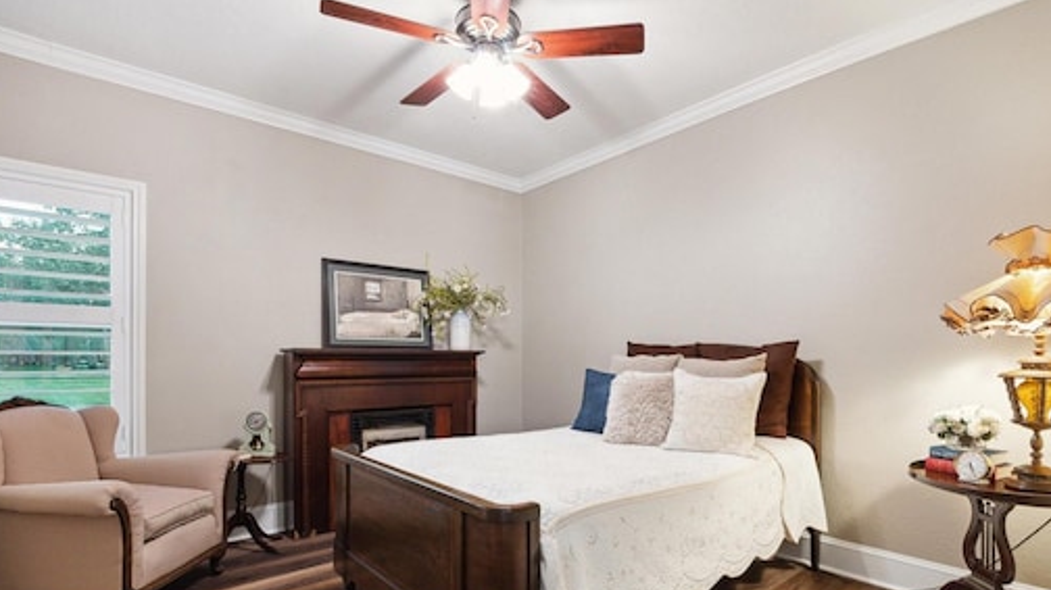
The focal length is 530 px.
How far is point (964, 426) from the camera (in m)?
2.109
